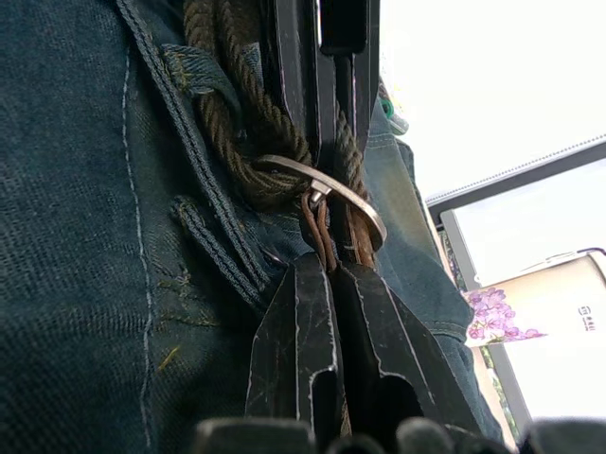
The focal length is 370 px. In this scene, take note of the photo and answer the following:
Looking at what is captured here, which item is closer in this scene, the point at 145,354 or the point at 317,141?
the point at 145,354

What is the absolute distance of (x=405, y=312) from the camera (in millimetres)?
73

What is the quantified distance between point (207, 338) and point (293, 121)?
2.42 inches

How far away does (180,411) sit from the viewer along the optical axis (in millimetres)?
79

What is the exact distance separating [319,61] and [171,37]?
0.045 meters

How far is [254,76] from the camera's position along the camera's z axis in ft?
0.342

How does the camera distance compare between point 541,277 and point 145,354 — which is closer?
point 145,354

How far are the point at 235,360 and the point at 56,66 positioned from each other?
0.270 feet

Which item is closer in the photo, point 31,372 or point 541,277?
point 31,372

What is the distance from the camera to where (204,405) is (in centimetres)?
8.4

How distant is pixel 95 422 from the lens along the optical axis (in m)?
0.066

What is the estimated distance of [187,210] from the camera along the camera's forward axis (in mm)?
95

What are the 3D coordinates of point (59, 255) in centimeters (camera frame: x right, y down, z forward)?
(-4.7, 0.5, 7.1)

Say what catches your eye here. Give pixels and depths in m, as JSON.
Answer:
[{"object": "buckle", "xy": [351, 196], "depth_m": 0.094}]

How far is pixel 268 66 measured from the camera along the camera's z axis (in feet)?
0.342

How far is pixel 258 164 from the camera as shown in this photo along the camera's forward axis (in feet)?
0.330

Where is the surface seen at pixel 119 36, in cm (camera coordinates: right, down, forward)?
(-5.0, -5.3, 10.0)

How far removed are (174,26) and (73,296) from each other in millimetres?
85
